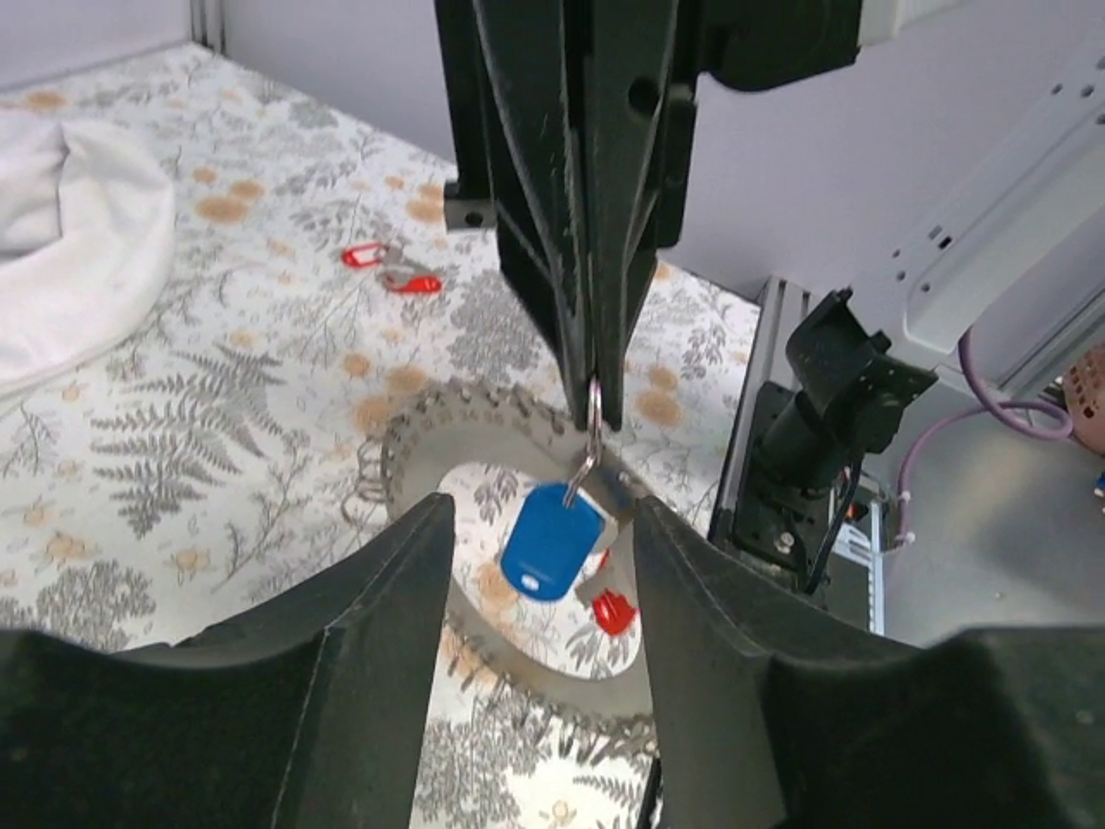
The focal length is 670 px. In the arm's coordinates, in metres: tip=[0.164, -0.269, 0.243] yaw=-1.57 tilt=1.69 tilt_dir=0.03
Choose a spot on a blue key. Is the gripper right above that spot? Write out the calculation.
Blue key: at (555, 536)
Where the gripper would land: (402, 821)
Offset right in the image: about 0.013 m
Offset up in the image: about 0.017 m
Image right, in the arm's axes = (cos(yaw), sin(yaw)) = (cos(-1.57), sin(-1.57)) = (0.001, -1.000)
Image up, in the arm's axes = (-sin(yaw), cos(yaw)) = (1.000, 0.001)
Move = offset right * image right + offset up * image up = 0.013 * (0.001, -1.000) + 0.017 * (1.000, 0.001) = (0.017, -0.013) m
Goal = tip + move = (0.164, -0.269) + (0.017, -0.013) = (0.181, -0.282) m
Length of the move = sqrt(0.017^2 + (-0.013)^2) = 0.021 m
Lined up (within 0.02 m)? 0.021 >= 0.02, so no
